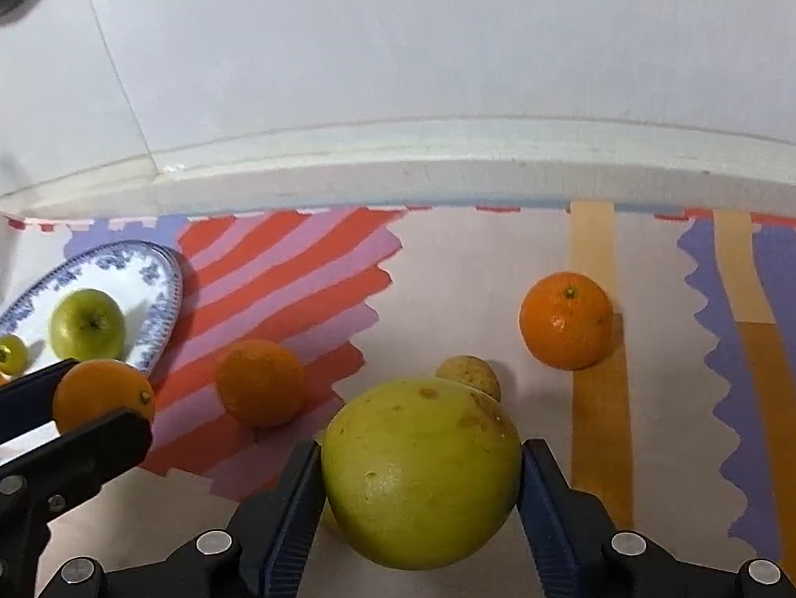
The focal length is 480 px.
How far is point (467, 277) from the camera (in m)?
0.251
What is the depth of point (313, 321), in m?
0.247
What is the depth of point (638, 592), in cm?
6.3
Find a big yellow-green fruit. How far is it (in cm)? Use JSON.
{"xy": [419, 459], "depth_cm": 9.7}
